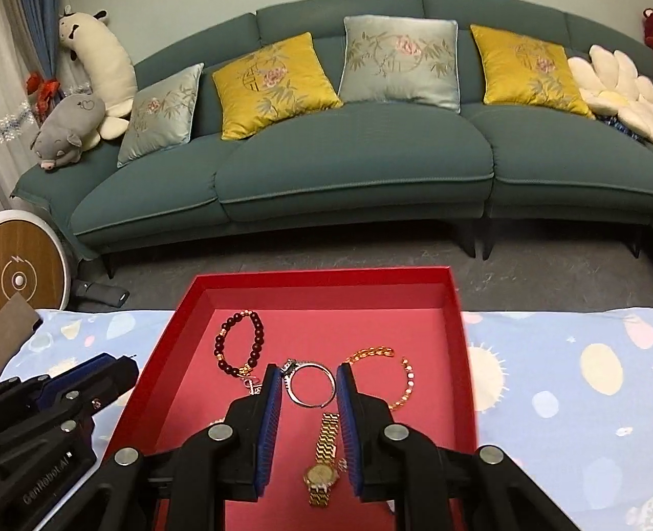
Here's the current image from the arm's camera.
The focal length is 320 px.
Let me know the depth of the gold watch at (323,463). approx. 18.1 cm
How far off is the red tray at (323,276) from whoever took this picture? approx. 27.2 cm
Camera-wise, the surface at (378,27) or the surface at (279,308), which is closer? the surface at (279,308)
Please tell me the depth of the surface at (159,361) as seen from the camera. approx. 22.8 cm
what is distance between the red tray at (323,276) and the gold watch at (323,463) approx. 15.2 cm
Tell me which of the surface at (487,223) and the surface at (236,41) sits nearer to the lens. the surface at (487,223)
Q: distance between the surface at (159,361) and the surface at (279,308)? approx. 12.5 cm
